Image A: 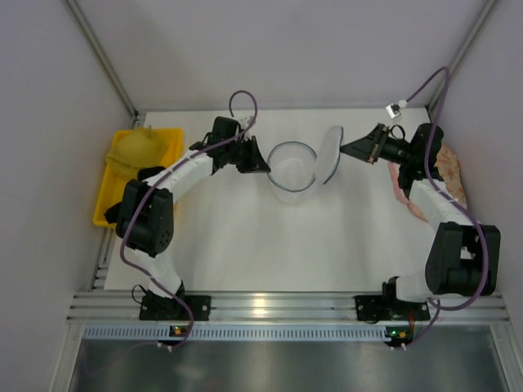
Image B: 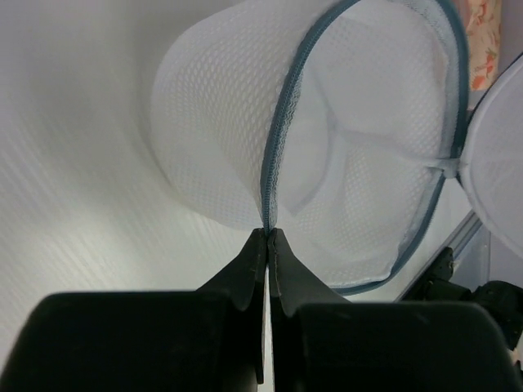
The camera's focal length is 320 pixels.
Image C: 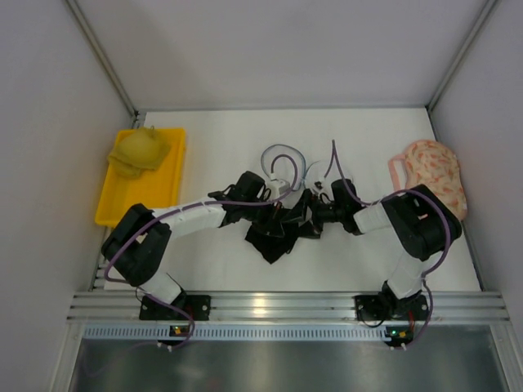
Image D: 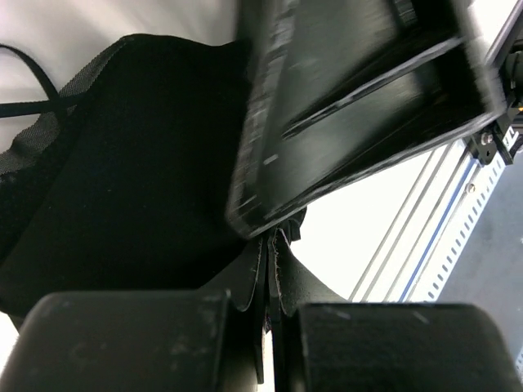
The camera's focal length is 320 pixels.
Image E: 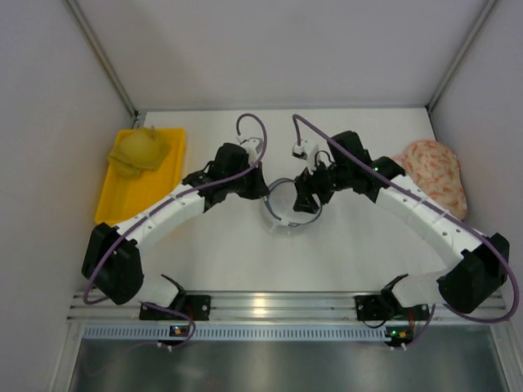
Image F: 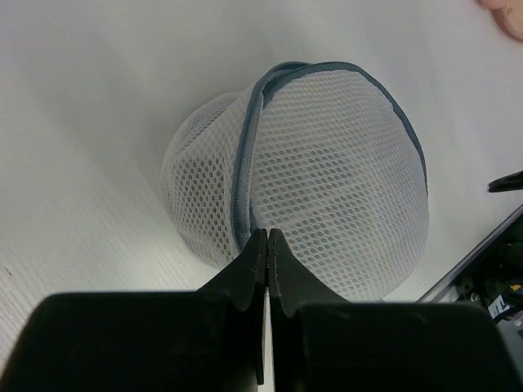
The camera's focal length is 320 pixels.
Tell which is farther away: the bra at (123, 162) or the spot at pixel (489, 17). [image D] That would be the spot at pixel (489, 17).
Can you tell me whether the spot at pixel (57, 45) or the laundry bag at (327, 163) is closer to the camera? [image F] The laundry bag at (327, 163) is closer to the camera.
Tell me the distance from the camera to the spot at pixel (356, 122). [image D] Depth: 9.0 cm.
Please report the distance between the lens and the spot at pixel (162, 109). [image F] Around 25.9 cm.
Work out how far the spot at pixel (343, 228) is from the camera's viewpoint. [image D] Looks like 25.3 cm.
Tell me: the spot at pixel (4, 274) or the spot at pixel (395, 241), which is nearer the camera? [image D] The spot at pixel (4, 274) is in front.
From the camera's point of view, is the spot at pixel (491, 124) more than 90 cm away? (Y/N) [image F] N.
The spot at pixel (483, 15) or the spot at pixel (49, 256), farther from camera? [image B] The spot at pixel (483, 15) is deeper.
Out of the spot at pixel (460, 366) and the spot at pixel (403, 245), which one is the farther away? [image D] The spot at pixel (403, 245) is farther.
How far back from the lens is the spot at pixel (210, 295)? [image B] Maybe 3.6 cm.
